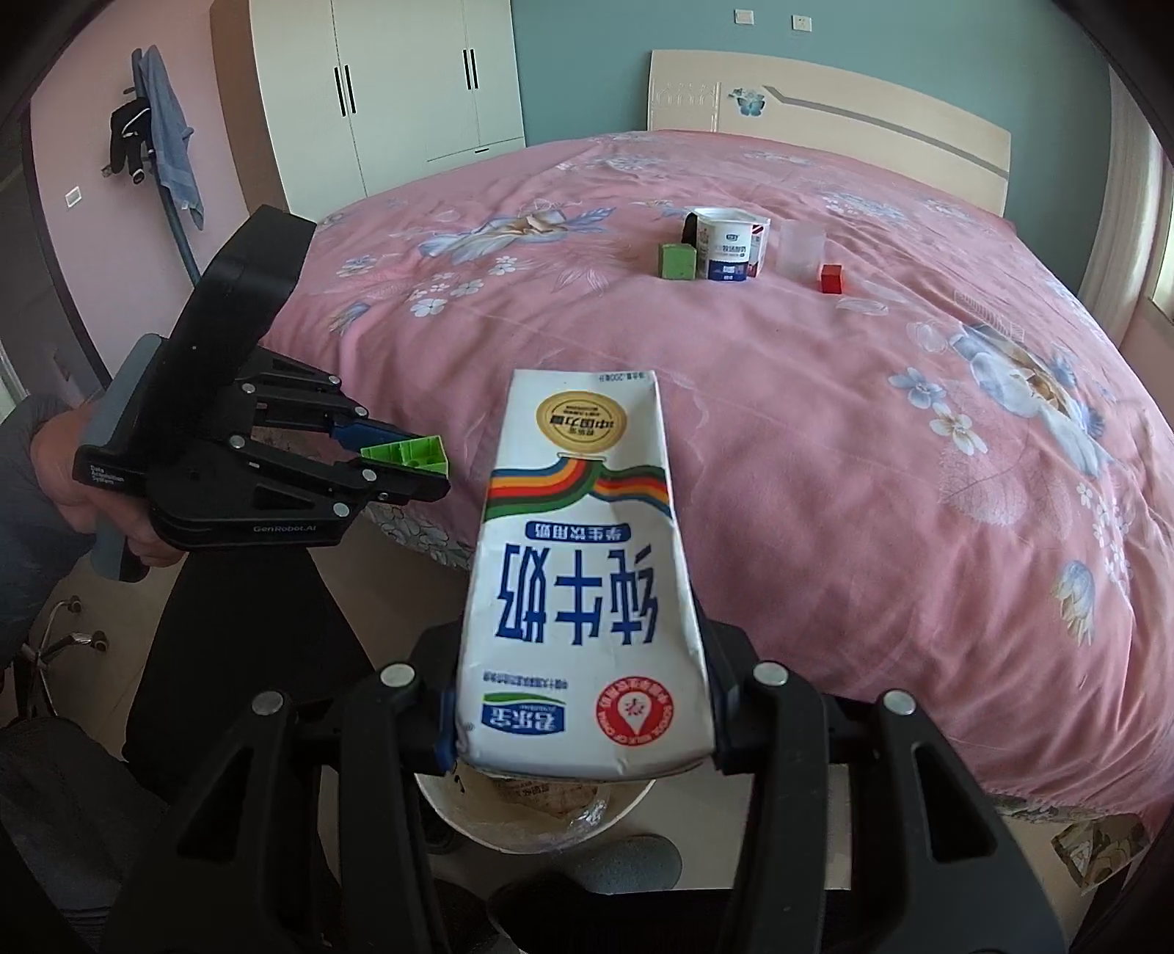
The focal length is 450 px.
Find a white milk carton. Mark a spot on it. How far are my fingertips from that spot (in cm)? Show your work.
Where the fingertips would meet: at (585, 605), depth ≈ 12.9 cm
White milk carton: at (580, 677), depth ≈ 7.9 cm
Ahead = object depth − fingertip depth = 7.9 − 12.9 = -5.0 cm
Right of the fingertips ≈ -0.1 cm
Down from the fingertips ≈ 0.1 cm
Straight-line distance = √(ahead² + right² + down²) = √((-5.0)² + (-0.1)² + 0.1²) = 5.0 cm
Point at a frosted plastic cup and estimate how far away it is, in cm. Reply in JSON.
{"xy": [800, 240], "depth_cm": 35.7}
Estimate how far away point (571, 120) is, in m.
2.024
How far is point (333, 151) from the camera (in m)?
1.367
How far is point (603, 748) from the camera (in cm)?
7.0
